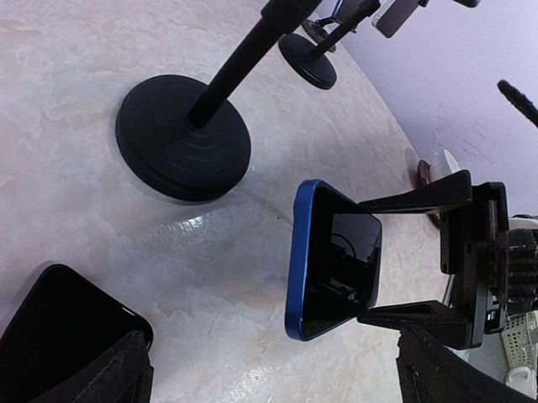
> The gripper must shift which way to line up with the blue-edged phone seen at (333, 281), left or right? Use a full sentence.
With respect to the fingers, the blue-edged phone seen at (333, 281) is located on the right.
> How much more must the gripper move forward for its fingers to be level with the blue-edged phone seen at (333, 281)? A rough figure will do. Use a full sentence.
The forward offset of the blue-edged phone seen at (333, 281) from the gripper's fingertips along the gripper's pointing direction is 2 in.
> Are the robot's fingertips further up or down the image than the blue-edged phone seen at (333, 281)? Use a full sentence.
The robot's fingertips are further down in the image.
